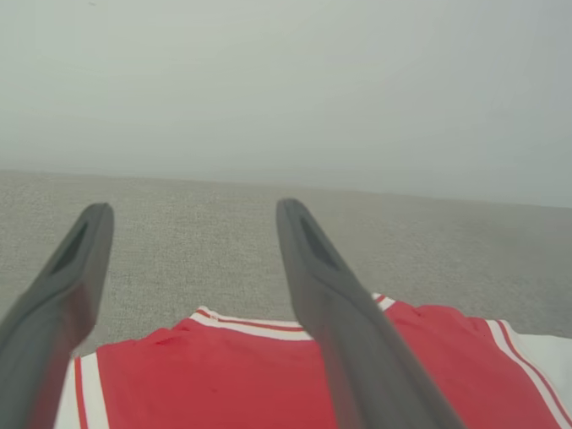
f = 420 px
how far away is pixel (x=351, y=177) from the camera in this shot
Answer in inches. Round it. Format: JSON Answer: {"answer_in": 29}
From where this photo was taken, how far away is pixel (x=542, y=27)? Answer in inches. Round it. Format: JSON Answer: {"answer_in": 26}
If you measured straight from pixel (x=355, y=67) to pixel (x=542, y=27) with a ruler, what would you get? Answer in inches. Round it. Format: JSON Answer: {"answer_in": 11}
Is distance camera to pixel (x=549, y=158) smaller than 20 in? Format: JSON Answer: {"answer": false}
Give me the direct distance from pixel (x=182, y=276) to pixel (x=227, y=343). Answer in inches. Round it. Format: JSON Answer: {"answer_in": 3}
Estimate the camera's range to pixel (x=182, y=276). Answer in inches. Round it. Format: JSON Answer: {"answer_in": 13}
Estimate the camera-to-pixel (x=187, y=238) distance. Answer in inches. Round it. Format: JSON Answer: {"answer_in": 14}
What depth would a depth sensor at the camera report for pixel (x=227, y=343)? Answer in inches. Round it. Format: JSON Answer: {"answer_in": 11}
